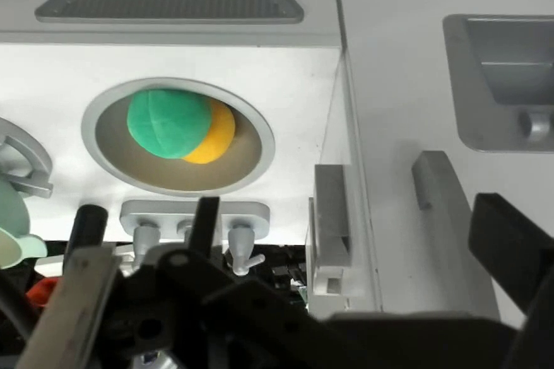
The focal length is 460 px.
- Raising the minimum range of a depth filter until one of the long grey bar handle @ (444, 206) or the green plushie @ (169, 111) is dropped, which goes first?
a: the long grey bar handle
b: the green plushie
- a
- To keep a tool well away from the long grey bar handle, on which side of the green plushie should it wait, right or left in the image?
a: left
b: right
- a
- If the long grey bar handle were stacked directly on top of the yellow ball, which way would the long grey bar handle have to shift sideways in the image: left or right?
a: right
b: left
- b
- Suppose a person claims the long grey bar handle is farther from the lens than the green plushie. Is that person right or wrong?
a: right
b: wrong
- b
